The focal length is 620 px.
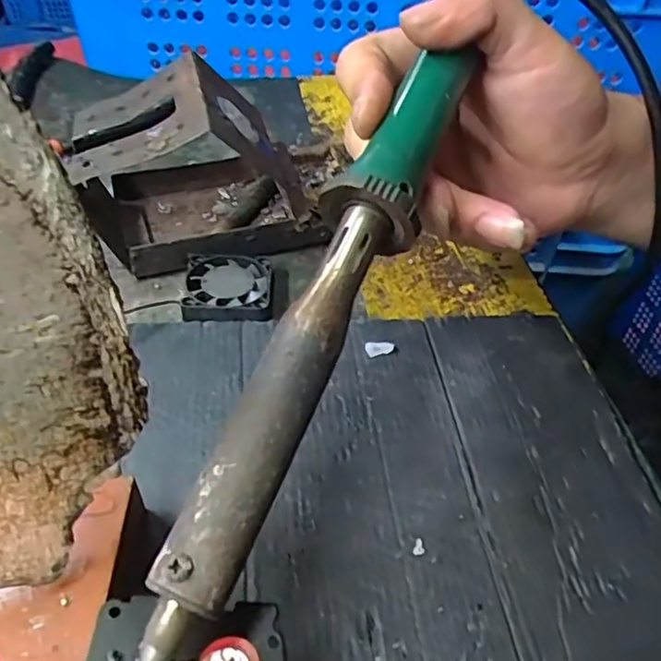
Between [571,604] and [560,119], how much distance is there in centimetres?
16.7

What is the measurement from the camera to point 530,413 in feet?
0.82

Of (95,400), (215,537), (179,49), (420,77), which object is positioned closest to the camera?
(215,537)

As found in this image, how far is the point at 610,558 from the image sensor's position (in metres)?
0.21

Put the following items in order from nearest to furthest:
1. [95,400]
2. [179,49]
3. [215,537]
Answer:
[215,537] < [95,400] < [179,49]

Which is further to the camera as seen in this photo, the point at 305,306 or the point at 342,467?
the point at 342,467

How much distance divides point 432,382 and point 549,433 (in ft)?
0.16

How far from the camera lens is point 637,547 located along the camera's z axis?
211 mm

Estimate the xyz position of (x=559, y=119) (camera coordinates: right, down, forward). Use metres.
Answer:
(0.084, -0.077, 0.227)

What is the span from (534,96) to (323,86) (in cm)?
28.8

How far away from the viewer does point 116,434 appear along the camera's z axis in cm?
17.7

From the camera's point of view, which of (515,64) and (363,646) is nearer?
(363,646)

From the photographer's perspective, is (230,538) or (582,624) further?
(582,624)

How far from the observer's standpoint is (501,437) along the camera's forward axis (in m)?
0.24

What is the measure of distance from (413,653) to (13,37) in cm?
189.1

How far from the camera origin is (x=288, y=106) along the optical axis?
0.45 m

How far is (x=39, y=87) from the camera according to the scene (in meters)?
0.42

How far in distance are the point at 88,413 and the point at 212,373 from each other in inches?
3.51

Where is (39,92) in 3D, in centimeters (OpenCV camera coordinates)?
(-19.9, -16.3, 42.3)

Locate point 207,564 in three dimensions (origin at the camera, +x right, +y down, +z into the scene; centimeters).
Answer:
(-2.9, 5.6, 14.8)

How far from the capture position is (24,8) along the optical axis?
159.2 cm

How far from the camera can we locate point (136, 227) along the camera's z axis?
0.33m

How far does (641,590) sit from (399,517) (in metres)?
0.08
